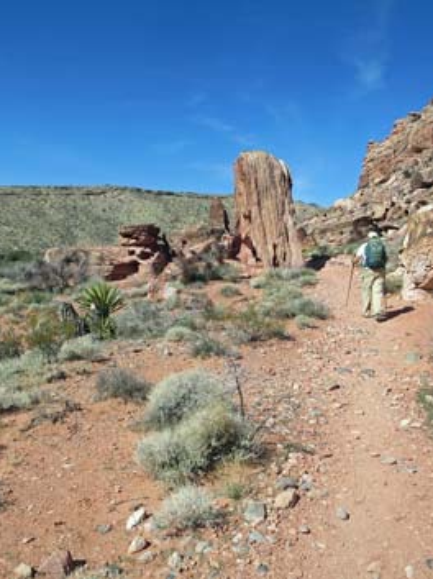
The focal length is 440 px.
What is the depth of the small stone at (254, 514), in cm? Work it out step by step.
Opposite edges: (254, 500), (254, 524)
True size ≈ 18.9 cm
Size in pixels = 524 - 500 = 24 px
Depth = focal length · true size / size in pixels = 440 · 18.9 / 24 = 346.5 cm
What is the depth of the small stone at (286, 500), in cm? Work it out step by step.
Opposite edges: (273, 505), (299, 494)
True size ≈ 23.0 cm
Size in pixels = √((299 - 273)² + (505 - 494)²) = 28 px
Depth = focal length · true size / size in pixels = 440 · 23.0 / 28 = 361.4 cm
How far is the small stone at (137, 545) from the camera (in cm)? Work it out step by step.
Opposite edges: (127, 552), (148, 541)
True size ≈ 17.6 cm
Size in pixels = √((148 - 127)² + (552 - 541)²) = 24 px
Depth = focal length · true size / size in pixels = 440 · 17.6 / 24 = 322.7 cm
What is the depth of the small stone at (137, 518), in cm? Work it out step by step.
Opposite edges: (125, 528), (146, 509)
True size ≈ 22.9 cm
Size in pixels = √((146 - 125)² + (528 - 509)²) = 28 px
Depth = focal length · true size / size in pixels = 440 · 22.9 / 28 = 359.9 cm
